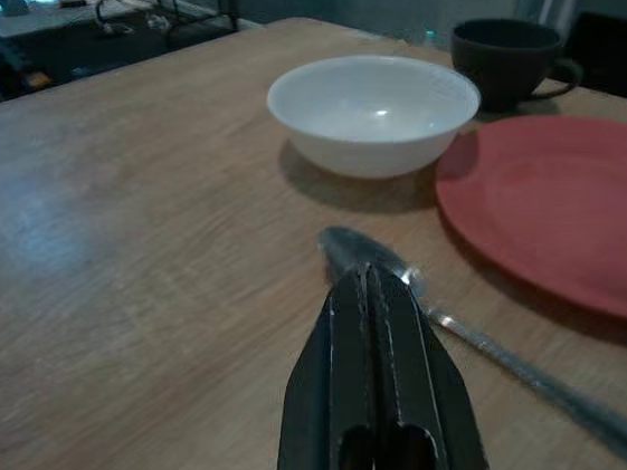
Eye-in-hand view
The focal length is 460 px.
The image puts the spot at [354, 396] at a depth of seven centimetres.
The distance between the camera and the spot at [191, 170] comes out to thirty-six centimetres.
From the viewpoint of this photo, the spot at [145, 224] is thirty-one centimetres away.
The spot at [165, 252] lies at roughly twenty-eight centimetres from the camera.
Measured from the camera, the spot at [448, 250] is twenty-seven centimetres away.
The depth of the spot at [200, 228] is thirty centimetres.
